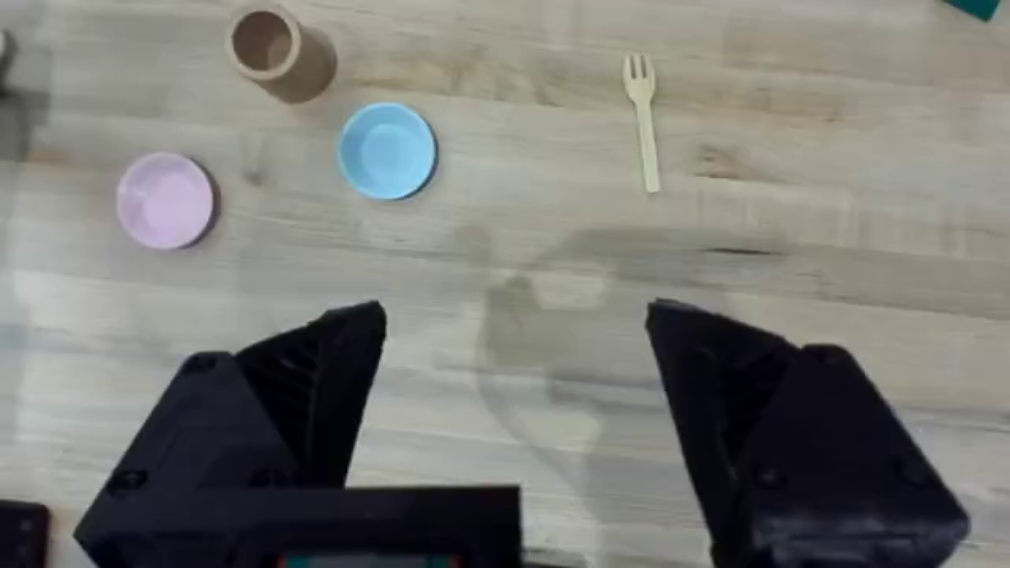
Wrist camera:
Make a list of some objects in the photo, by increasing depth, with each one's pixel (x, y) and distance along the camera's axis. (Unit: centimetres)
1. brown wooden cup: [292, 62]; 42.3 cm
2. wooden fork: [639, 81]; 47.4 cm
3. blue plastic bowl: [387, 150]; 47.7 cm
4. pink plastic bowl: [164, 201]; 47.9 cm

